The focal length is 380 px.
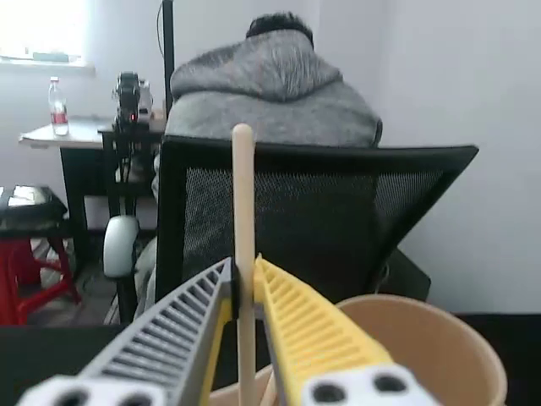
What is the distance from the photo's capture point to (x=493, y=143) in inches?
39.82

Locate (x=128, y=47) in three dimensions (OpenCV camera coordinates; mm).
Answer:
(-653, -745, 1906)

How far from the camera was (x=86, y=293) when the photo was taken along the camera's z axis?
1601 mm

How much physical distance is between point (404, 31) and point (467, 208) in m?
0.72

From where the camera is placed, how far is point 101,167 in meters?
1.65

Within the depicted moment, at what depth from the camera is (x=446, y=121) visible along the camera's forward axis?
3.879ft

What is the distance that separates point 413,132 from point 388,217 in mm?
859

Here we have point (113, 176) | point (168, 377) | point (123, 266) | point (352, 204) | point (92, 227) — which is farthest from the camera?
point (92, 227)

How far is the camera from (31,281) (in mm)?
1529

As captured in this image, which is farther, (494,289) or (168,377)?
(494,289)

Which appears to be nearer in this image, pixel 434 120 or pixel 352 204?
pixel 352 204

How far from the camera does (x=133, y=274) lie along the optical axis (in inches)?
30.62

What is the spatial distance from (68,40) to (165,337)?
85.13 inches

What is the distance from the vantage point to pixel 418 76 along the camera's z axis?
133.2cm

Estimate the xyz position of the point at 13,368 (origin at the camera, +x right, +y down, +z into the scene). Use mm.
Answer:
(-244, 167, 378)

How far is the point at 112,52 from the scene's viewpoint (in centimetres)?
190.4

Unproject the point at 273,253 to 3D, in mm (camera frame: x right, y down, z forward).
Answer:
(18, 82, 575)

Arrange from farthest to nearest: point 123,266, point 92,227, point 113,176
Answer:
1. point 92,227
2. point 113,176
3. point 123,266

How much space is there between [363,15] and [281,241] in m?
1.45

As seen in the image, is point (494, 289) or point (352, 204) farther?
point (494, 289)

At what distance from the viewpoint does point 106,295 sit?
1597mm

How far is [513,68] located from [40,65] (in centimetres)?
196.1

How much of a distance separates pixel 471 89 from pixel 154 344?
1232 mm
